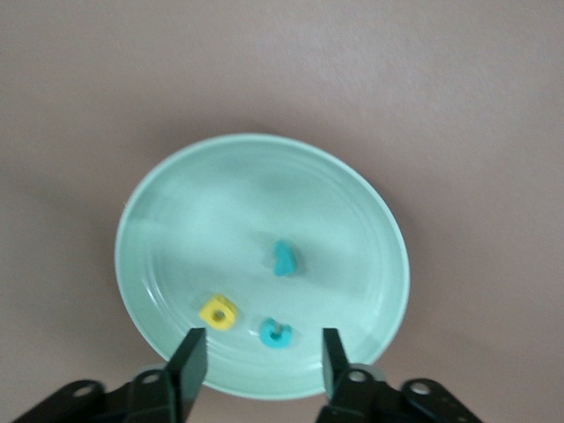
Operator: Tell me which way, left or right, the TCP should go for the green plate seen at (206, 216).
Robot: left
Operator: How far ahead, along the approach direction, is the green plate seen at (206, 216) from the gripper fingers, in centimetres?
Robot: 8.2 centimetres
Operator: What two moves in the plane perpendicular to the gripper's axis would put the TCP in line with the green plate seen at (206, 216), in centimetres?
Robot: 4.5 centimetres to the left / 5.5 centimetres up
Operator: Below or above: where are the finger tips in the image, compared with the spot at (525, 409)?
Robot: above
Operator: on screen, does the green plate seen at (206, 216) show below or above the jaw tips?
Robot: above
